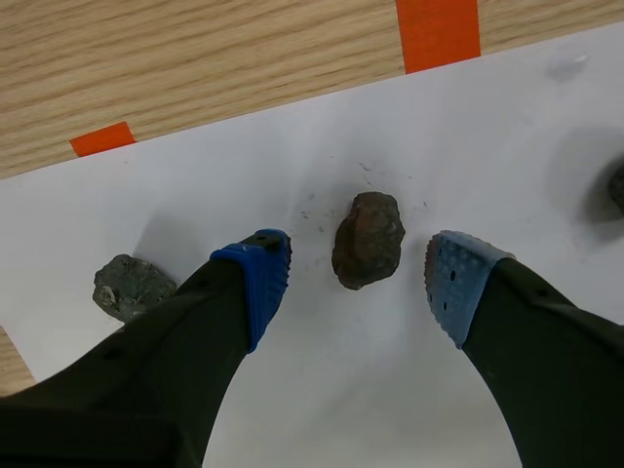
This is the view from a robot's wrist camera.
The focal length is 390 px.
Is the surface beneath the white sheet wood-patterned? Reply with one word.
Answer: Yes
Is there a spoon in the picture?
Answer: No, there isn't.
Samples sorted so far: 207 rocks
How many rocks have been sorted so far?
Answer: So far, 207 rocks have been sorted.
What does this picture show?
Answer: A gripper with blue-tipped fingers is positioned around a brown rock on a white sheet, with other dark rocks nearby and a wooden surface underneath.
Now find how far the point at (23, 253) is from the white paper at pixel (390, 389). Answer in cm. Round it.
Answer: Approximately 14 cm.
